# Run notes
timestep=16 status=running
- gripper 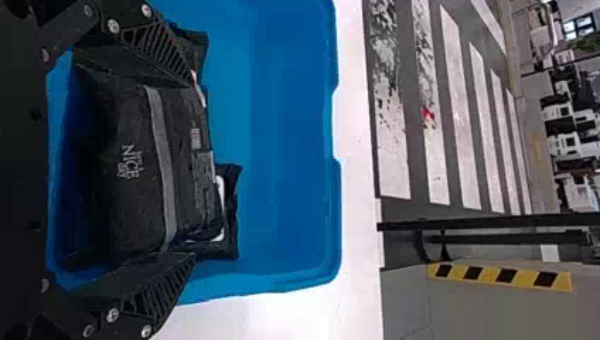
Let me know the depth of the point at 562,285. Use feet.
5.4 feet
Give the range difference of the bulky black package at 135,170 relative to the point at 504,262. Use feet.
-6.3 feet
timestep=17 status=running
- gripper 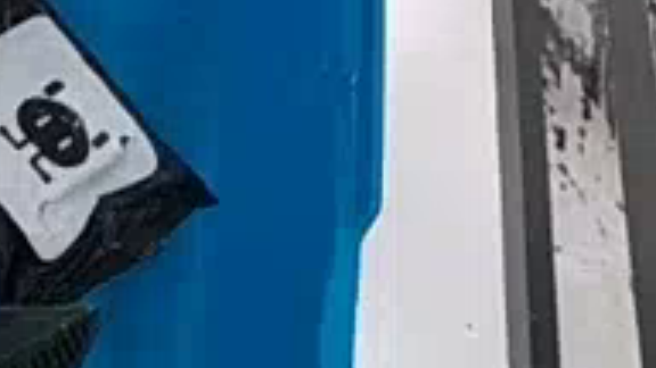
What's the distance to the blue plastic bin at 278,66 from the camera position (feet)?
1.0 feet
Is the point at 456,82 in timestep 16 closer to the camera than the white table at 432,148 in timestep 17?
No
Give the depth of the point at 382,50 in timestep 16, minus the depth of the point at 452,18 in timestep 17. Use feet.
5.9 feet
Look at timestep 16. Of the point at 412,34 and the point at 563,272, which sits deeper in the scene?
The point at 412,34
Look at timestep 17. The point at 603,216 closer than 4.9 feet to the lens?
No
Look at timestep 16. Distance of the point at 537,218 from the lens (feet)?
3.7 feet
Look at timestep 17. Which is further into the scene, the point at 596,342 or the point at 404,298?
The point at 596,342
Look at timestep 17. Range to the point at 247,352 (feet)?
0.9 feet
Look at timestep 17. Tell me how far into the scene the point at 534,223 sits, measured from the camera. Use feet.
6.0 feet
